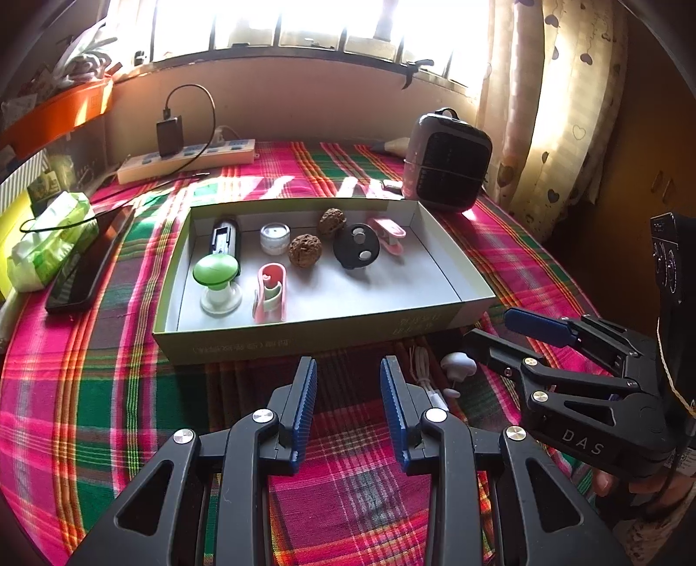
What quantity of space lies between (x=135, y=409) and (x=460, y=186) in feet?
1.351

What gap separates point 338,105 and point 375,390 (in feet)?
1.890

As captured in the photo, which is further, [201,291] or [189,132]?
[189,132]

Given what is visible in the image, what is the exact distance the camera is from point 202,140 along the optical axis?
1.454ft

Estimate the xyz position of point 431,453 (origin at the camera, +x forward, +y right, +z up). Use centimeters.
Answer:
(6.6, 2.4, -4.6)

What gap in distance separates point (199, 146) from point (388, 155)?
37.8 cm

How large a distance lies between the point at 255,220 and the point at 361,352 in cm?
16.0

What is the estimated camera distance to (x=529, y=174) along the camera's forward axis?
66.1cm

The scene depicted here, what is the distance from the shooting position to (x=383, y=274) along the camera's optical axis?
23.6 centimetres

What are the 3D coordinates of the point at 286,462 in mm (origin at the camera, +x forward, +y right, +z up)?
(65, -17, -47)

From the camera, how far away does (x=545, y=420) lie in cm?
7.7

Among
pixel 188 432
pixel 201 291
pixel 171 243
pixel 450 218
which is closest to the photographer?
pixel 188 432

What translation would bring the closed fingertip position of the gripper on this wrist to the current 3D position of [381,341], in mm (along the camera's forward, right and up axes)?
(55, 24, 3)

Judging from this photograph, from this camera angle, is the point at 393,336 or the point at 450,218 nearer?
the point at 393,336

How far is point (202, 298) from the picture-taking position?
0.183 meters

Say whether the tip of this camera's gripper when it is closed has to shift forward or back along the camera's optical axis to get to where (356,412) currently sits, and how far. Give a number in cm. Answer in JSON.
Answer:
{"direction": "forward", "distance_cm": 2.1}

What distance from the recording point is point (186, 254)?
199 mm

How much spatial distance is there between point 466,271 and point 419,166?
16.4 cm

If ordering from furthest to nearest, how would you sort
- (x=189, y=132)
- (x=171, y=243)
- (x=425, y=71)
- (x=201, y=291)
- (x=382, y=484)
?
1. (x=425, y=71)
2. (x=189, y=132)
3. (x=171, y=243)
4. (x=201, y=291)
5. (x=382, y=484)

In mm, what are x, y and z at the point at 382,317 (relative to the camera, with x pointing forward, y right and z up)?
(162, 21, -13)

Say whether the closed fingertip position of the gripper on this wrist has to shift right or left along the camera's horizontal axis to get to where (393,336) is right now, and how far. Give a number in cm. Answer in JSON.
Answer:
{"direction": "right", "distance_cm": 3.3}

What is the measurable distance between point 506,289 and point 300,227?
23.3 cm

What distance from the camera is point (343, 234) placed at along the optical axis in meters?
0.237

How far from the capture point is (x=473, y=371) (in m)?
0.162

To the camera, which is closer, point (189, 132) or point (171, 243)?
point (171, 243)

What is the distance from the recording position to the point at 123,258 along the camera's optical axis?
198mm

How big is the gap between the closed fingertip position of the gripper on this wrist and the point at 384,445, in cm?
5.7
